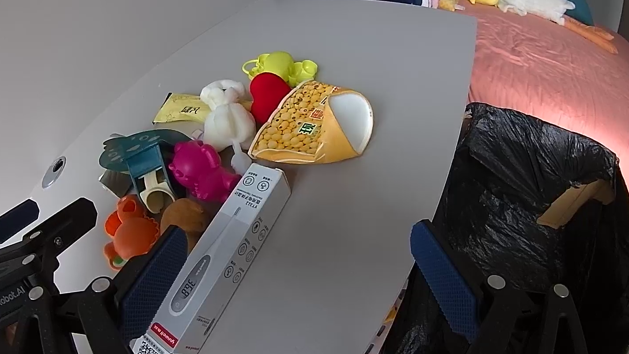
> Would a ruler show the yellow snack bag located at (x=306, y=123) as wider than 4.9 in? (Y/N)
N.
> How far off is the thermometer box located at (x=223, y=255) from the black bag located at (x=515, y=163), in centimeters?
43.9 cm.
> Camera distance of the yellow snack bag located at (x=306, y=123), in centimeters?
22.3 cm.
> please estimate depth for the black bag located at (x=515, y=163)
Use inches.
13.2 in.
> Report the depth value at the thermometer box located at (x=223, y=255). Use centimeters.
14.9 cm.
